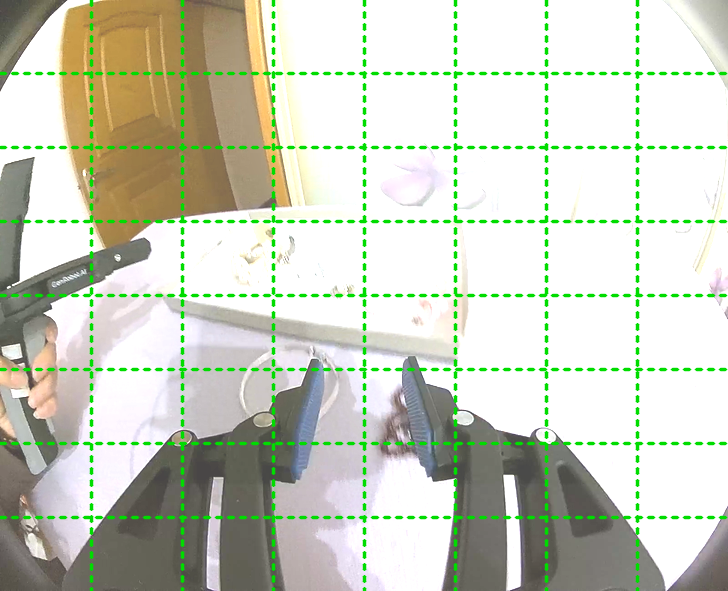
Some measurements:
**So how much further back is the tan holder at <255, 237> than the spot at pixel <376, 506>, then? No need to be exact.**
200mm

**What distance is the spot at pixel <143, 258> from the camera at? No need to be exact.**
170mm

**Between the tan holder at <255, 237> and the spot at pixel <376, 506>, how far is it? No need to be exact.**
303mm

